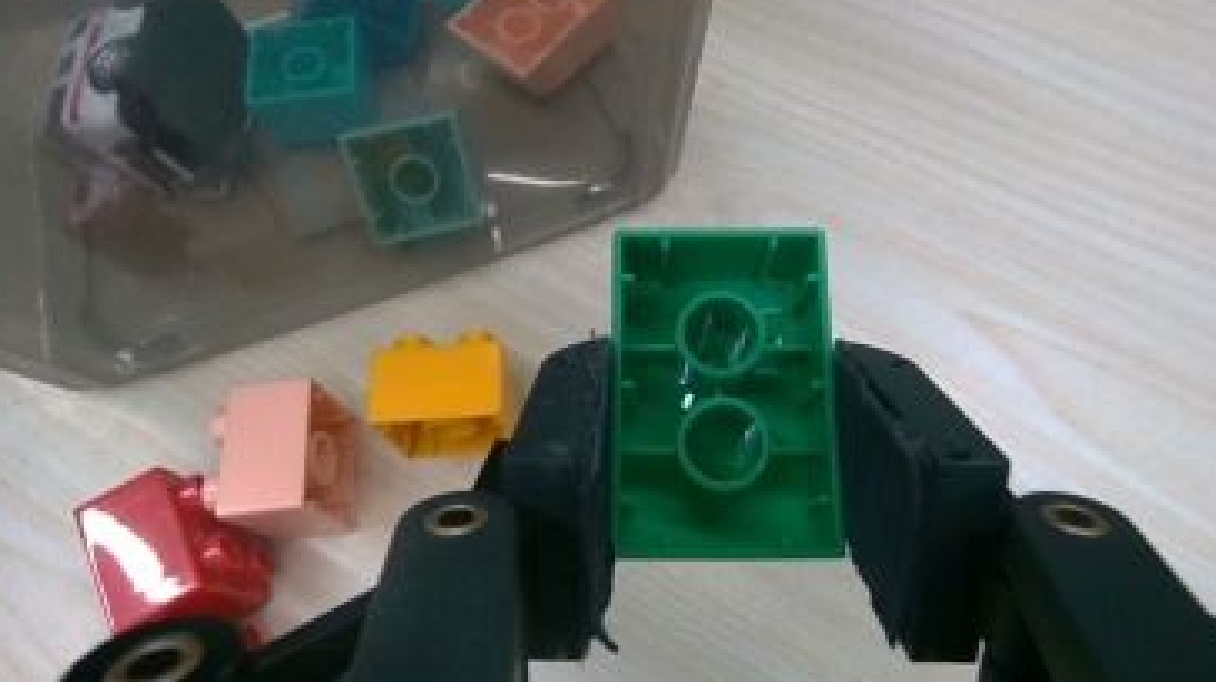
<question>open gripper how much for the pink brick at (288,452) in centimetres? Just the number.</question>
<answer>3.3</answer>
<question>Compute the depth of the yellow-orange brick at (442,392) in camera coordinates. I need it in centimetres. Just the number.</question>
<answer>17.1</answer>
<question>Say the depth of the red brick at (168,549). I need it in centimetres. Just the number.</question>
<answer>15.6</answer>
